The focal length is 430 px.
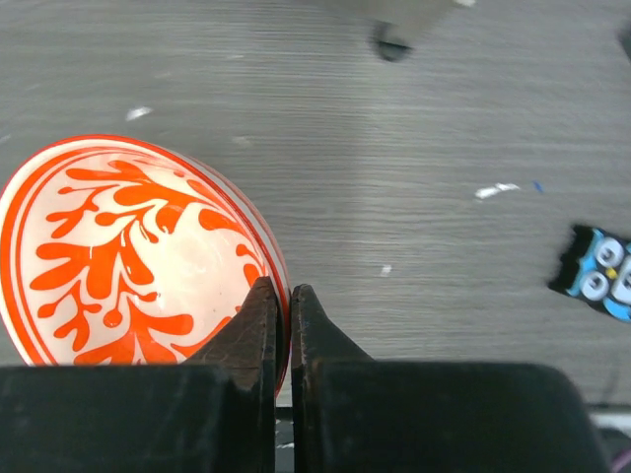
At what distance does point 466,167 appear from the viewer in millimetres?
281

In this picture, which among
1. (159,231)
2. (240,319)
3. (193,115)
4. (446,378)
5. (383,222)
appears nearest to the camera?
(446,378)

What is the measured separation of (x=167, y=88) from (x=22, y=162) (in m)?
0.100

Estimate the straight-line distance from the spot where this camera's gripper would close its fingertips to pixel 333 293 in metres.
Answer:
0.136

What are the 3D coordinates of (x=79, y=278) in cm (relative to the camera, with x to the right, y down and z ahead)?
(-9.3, 1.7, 16.3)

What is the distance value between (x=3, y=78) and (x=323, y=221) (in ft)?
0.692

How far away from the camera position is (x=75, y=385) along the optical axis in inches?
1.25

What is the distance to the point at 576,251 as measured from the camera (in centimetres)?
28.7

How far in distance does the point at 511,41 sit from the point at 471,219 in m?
0.114

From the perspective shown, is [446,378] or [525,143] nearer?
[446,378]

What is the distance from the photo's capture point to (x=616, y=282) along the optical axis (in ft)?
0.927

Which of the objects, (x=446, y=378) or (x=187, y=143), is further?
(x=187, y=143)

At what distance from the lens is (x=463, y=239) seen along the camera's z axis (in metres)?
0.287

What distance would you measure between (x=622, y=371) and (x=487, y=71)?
9.20 inches

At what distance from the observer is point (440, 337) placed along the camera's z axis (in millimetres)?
294

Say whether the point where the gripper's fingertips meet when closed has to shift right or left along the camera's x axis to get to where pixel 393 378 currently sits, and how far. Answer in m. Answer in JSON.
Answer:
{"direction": "right", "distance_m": 0.016}

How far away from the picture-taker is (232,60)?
10.12 inches

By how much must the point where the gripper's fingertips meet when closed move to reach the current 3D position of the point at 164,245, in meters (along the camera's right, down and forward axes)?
(-0.050, -0.016, 0.017)

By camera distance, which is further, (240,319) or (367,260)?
(367,260)

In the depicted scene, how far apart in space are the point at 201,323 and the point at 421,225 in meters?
0.167

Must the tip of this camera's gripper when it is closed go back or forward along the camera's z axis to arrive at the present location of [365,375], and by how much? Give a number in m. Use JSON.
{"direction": "back", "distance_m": 0.115}

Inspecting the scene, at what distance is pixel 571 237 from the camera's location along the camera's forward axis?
0.969 feet

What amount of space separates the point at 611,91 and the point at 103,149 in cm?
30.9

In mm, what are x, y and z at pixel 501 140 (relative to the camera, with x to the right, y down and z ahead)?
(120, -62, 281)

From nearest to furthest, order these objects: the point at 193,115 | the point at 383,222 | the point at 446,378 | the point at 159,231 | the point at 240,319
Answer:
the point at 446,378 < the point at 240,319 < the point at 159,231 < the point at 193,115 < the point at 383,222

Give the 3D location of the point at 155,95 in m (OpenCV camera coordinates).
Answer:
(-0.097, -0.086, 0.255)

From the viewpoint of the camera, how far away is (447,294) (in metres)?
0.291
